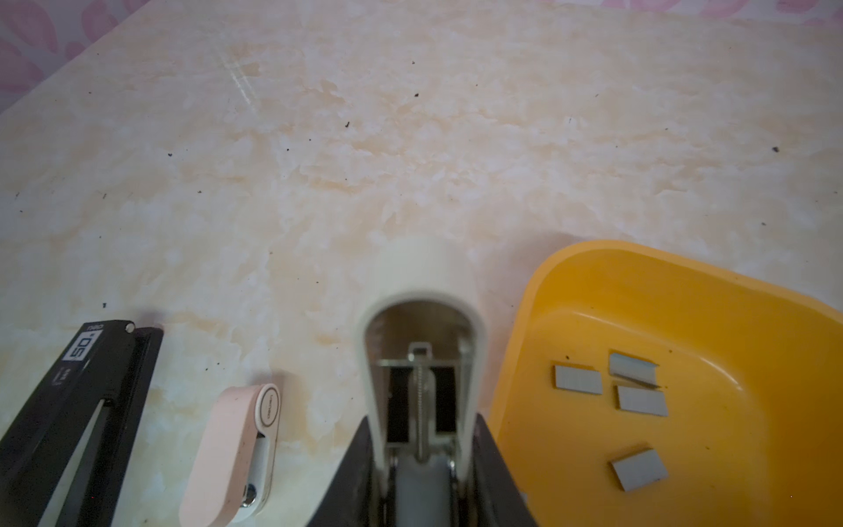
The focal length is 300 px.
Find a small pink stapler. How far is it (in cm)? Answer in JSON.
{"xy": [226, 492], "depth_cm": 14.3}
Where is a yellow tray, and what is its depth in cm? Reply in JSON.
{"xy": [742, 343], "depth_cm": 16.7}
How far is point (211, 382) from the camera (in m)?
0.202
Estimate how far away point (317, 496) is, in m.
0.171
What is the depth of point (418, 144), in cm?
28.9
